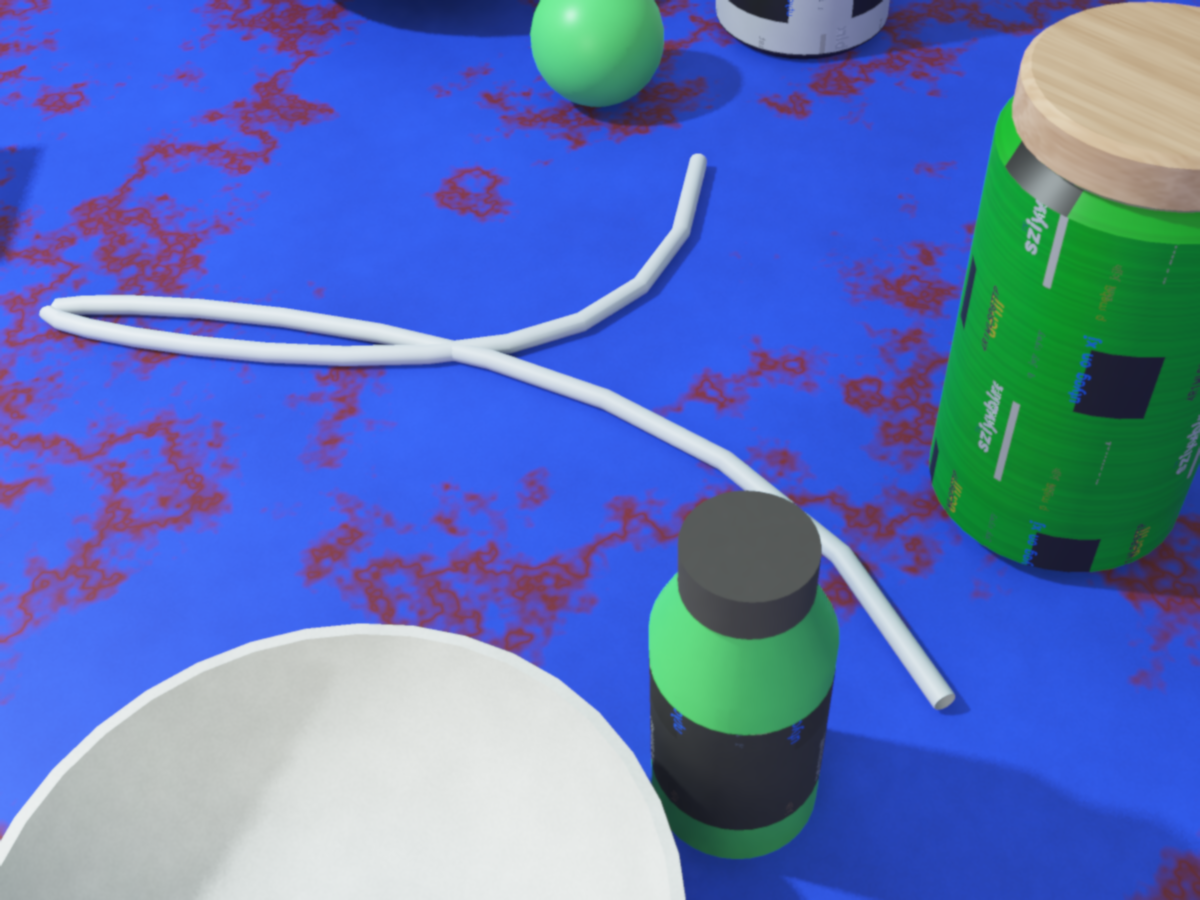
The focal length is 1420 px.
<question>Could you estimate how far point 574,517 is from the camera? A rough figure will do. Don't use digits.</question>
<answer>Forty-three centimetres</answer>
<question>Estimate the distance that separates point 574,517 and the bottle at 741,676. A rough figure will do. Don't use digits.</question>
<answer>Fourteen centimetres</answer>
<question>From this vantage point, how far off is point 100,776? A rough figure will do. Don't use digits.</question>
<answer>Thirty-three centimetres</answer>
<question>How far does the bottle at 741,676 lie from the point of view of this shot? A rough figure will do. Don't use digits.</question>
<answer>Thirty centimetres</answer>
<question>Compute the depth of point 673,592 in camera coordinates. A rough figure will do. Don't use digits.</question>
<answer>Thirty-one centimetres</answer>
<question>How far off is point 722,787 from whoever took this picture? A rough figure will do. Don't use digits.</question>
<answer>Thirty-three centimetres</answer>
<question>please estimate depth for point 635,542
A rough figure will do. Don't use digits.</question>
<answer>Forty-two centimetres</answer>
